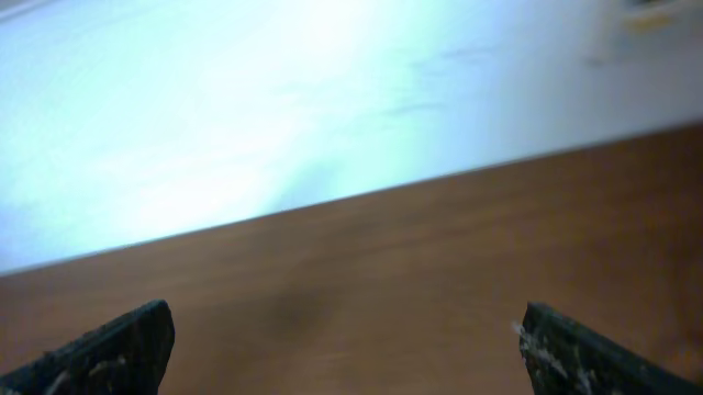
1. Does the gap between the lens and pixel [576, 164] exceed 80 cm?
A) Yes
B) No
B
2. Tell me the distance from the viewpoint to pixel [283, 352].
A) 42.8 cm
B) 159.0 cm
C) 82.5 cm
A
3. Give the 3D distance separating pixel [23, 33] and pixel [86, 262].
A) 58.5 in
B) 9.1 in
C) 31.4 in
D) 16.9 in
D
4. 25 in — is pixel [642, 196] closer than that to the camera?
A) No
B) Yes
B
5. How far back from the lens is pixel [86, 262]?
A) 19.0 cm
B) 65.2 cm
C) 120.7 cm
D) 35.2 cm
B
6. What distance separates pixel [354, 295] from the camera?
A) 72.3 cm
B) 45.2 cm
B
